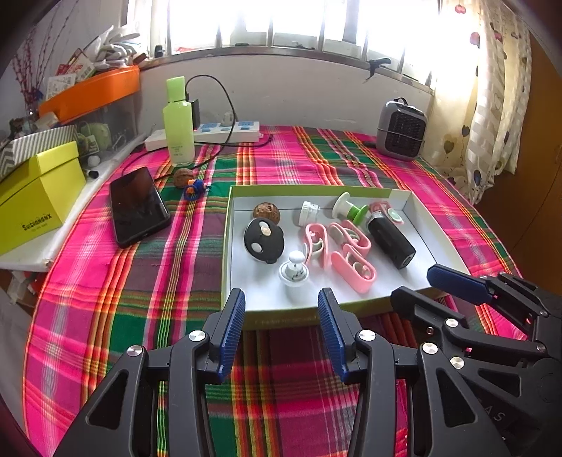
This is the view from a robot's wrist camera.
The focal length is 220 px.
The spot at pixel column 248, row 101 to the spot at pixel column 462, row 223, how far?
(1) 265 cm
(2) 125 cm
(3) 563 cm
(4) 59 cm
Answer: 4
Given 100 cm, is the spot at pixel column 210, row 102 nearer the camera than that?
(1) No
(2) Yes
Answer: 2
Depth of the spot at pixel column 248, row 101 from the viewer?
(1) 51 cm
(2) 75 cm
Answer: 1
The spot at pixel column 204, row 201 or the spot at pixel column 147, row 272: which one is nearer the camera?
(1) the spot at pixel column 147, row 272
(2) the spot at pixel column 204, row 201
Answer: 1
